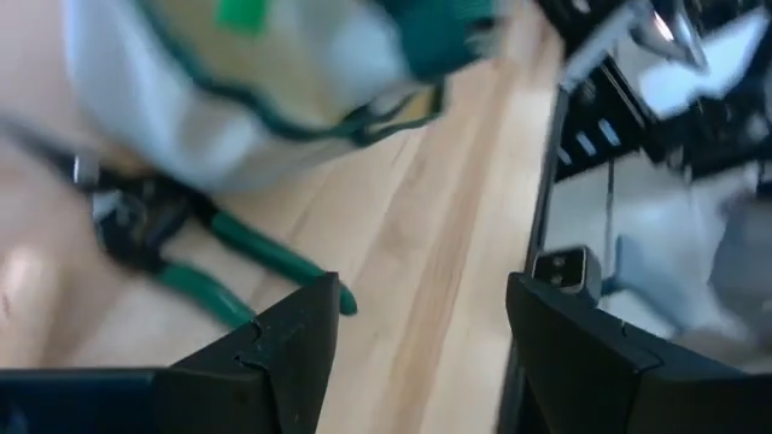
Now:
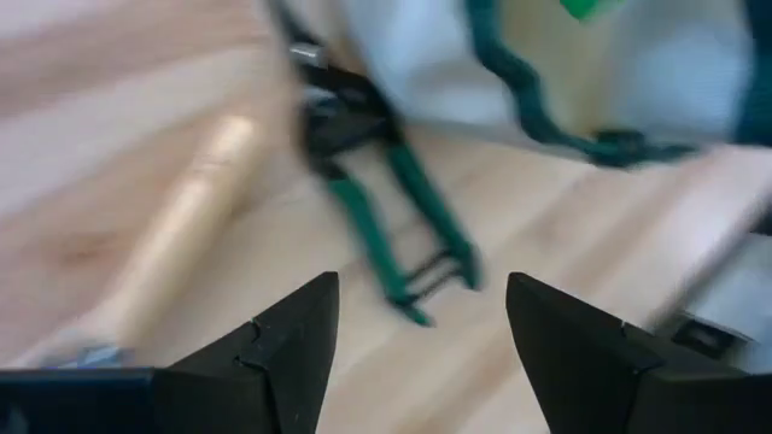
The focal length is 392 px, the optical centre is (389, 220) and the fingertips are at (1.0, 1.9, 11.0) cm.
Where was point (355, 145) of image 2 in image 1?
[172, 233]
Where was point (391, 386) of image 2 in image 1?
out of view
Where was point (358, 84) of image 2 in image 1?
[148, 178]
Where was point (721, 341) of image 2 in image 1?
[568, 257]
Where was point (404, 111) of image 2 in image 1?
[205, 186]
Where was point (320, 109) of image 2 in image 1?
[118, 215]
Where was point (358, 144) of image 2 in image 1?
[175, 231]
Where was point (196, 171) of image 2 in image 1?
out of view
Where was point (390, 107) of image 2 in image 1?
[192, 188]
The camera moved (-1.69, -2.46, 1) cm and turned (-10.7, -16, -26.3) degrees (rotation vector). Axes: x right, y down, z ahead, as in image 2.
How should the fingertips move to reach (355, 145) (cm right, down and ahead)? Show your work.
Match in image 1: (172, 233)
Lens distortion: small
Corrected for the turn = (172, 233) rotated by (10.7, 16, 26.3) degrees = (322, 96)
Shift in y = 96 - 145 = -49 px
Pixels from centre = 96 - 220 = -124 px
Depth = (focal length × move down - pixels from centre × move ahead) / shift = (392 × (-2.46) - (-124) × 1) / (-49) = (-964.32 - (-124)) / (-49) = -840.32 / (-49) = 17.1 cm
Right of the camera = (x - centre x) × depth / focal length = (355 - 389) × 17.1 / 392 = -1.5 cm
Down from the camera = (y - centre y) × depth / focal length = (145 - 220) × 17.1 / 392 = -3.3 cm
Offset = (right, down, depth) - fingertips = (-1.5, -3.3, 17.1) - (1.0, 1.9, 11.0) = (-2.5, -5.2, 6.1) cm
Between the fingers? no
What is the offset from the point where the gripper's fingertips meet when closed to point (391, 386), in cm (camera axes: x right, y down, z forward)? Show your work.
Match in image 1: out of view, so can't triangulate
Depth by eye ≈ 20.3 cm
Right of the camera = (x - centre x) × depth / focal length = (391 - 389) × 20.3 / 392 = 0.1 cm
Down from the camera = (y - centre y) × depth / focal length = (386 - 220) × 20.3 / 392 = 8.6 cm
Offset = (right, down, depth) - fingertips = (0.1, 8.6, 20.3) - (1.0, 1.9, 11.0) = (-0.9, 6.7, 9.3) cm
Between the fingers? no
